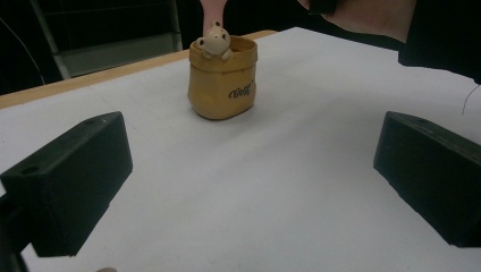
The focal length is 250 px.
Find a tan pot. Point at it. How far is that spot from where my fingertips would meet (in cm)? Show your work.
Where the fingertips would meet: at (251, 125), depth ≈ 10.8 cm
Tan pot: at (224, 85), depth ≈ 26.8 cm
Forward = object depth - fingertip depth = 26.8 - 10.8 = 16.0 cm
Right of the fingertips ≈ -2.3 cm
Down from the fingertips ≈ -5.1 cm
Total distance = √(forward² + right² + down²) = √(16.0² + (-2.3)² + (-5.1)²) = 16.9 cm
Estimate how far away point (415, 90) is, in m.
0.375
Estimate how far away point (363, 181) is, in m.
0.218
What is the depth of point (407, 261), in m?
0.162
